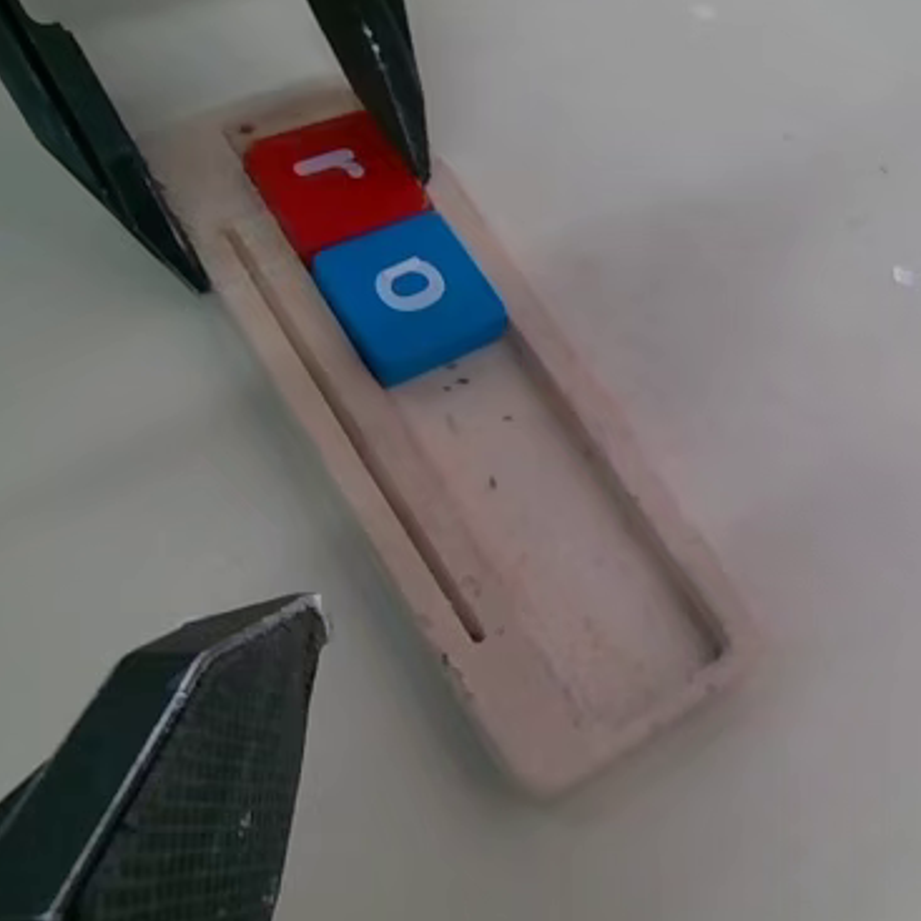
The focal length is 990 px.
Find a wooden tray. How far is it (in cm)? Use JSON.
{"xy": [583, 616], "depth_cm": 19.2}
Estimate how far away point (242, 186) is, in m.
0.215
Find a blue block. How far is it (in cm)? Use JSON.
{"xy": [410, 294], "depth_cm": 20.5}
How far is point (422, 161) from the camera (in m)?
0.219
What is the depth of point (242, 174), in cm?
21.6
